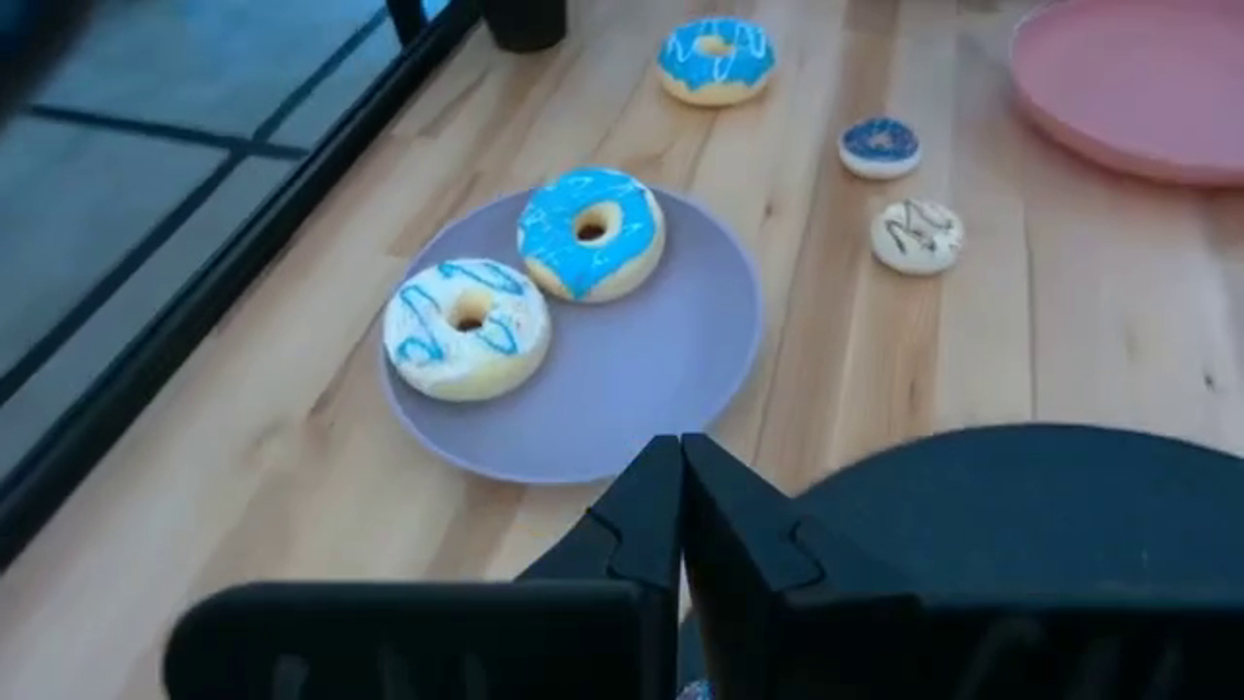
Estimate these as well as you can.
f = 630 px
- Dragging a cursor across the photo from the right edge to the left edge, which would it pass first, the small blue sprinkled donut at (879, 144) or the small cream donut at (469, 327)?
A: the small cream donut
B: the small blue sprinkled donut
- B
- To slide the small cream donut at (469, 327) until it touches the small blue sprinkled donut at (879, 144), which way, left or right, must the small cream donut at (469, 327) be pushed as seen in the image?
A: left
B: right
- B
